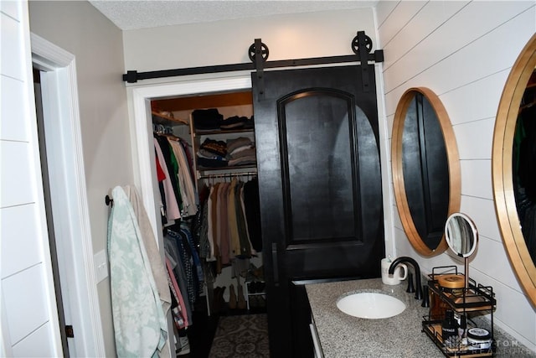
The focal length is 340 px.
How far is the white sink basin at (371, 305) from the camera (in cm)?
165.6
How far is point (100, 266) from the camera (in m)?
1.616
